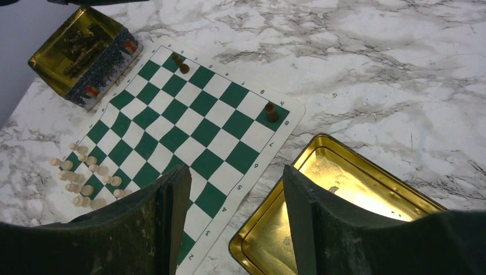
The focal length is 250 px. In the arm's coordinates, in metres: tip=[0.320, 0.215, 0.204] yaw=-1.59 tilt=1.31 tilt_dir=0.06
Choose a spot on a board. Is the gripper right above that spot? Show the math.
Board: pixel (174, 118)
Where the gripper would land: (281, 213)
Offset right in the image ≈ -0.165 m
Offset up in the image ≈ 0.156 m
Image right, in the arm's axes = (cos(yaw), sin(yaw)) = (cos(-1.59), sin(-1.59)) = (-0.019, -1.000)
Image up, in the arm's axes = (-sin(yaw), cos(yaw)) = (1.000, -0.019)
Move = offset right × image right + offset up × image up = -0.165 × (-0.019, -1.000) + 0.156 × (1.000, -0.019) = (0.159, 0.162) m
Target = tip + move = (0.320, 0.215) + (0.159, 0.162) = (0.479, 0.377) m
Length of the move = √(0.159² + 0.162²) = 0.227 m
Lined up (within 0.02 m)? 0.227 ≥ 0.02, so no
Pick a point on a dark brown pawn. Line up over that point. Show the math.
Dark brown pawn: pixel (272, 116)
Where the gripper would land: (281, 213)
Offset right in the image ≈ 0.000 m
Offset up in the image ≈ 0.127 m
Image right, in the arm's axes = (cos(yaw), sin(yaw)) = (cos(-1.59), sin(-1.59)) = (-0.019, -1.000)
Image up, in the arm's axes = (-sin(yaw), cos(yaw)) = (1.000, -0.019)
Move = offset right × image right + offset up × image up = 0.000 × (-0.019, -1.000) + 0.127 × (1.000, -0.019) = (0.127, -0.002) m
Target = tip + move = (0.320, 0.215) + (0.127, -0.002) = (0.447, 0.213) m
Length of the move = √(0.127² + (-0.002)²) = 0.127 m
Lined up before the move (within 0.02 m)? 0.127 ≥ 0.02, so no
